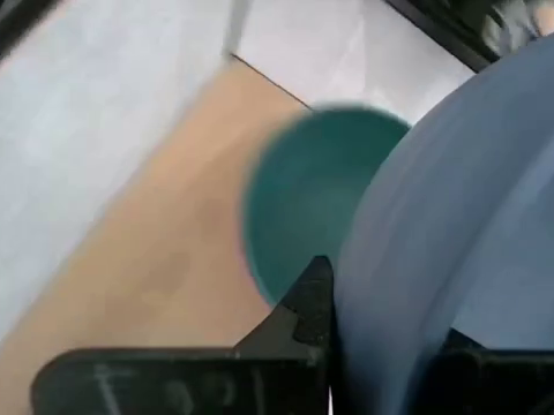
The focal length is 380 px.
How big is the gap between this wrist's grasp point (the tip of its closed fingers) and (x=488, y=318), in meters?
0.063

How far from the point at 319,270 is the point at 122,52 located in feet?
1.134

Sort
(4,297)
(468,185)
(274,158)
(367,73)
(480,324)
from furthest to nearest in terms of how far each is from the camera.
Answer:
(367,73) > (4,297) > (274,158) > (480,324) > (468,185)

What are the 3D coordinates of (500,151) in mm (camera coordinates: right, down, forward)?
(35, -9, 56)

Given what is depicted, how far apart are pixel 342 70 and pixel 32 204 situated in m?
0.336

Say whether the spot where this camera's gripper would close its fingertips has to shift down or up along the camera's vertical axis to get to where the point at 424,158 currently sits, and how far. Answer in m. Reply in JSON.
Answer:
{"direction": "up", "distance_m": 0.029}

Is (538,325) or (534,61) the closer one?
(534,61)

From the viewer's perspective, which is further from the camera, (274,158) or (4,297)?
(4,297)

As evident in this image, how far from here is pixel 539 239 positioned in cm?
12.1

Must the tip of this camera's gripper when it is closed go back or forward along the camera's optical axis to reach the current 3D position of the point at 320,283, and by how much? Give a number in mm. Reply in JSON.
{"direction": "back", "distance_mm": 24}

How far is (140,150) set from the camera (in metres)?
0.339

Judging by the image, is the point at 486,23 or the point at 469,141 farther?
the point at 486,23

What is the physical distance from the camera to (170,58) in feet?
1.211

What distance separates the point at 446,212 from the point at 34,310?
12.54 inches

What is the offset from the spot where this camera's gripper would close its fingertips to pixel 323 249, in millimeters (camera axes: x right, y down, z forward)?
(14, 9, 140)

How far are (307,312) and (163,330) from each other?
0.238 metres

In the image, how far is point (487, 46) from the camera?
469mm

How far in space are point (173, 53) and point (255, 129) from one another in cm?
12.4

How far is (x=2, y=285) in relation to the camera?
0.290 metres

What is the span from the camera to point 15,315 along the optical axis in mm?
289

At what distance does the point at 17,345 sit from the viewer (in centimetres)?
26.1

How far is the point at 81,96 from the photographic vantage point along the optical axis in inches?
13.25

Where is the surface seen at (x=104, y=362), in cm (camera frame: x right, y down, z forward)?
(-1.6, 1.4, 3.5)

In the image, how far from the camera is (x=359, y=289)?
0.235 ft

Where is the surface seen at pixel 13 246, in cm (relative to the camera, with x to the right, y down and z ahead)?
(-20.3, 3.0, 29.7)

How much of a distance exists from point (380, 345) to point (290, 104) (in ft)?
1.026

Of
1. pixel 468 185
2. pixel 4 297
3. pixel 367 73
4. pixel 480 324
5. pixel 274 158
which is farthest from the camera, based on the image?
pixel 367 73
